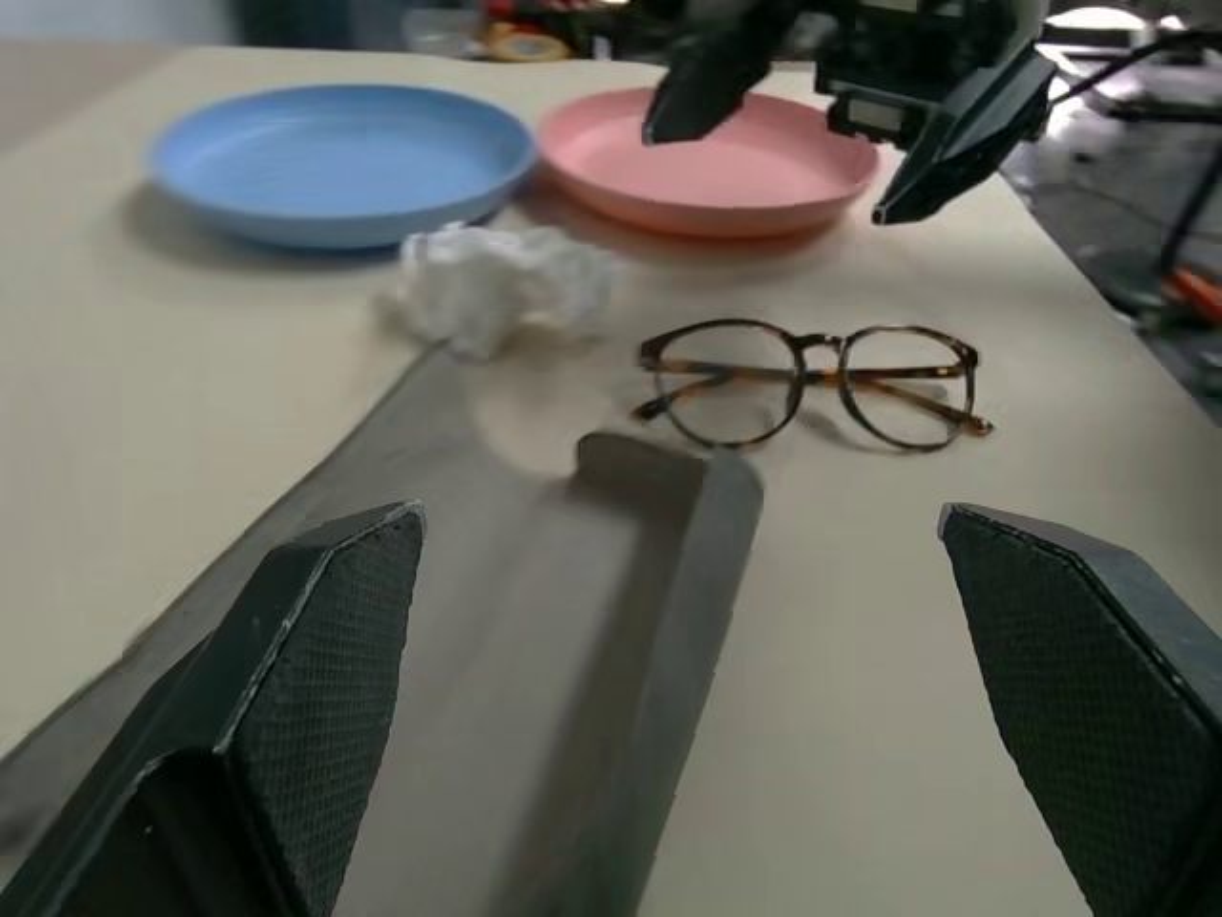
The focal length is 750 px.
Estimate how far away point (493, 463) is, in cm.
25.1
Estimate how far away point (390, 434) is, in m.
0.260
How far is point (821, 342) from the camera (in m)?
0.309
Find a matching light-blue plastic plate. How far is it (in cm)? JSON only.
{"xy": [249, 167], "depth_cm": 41.1}
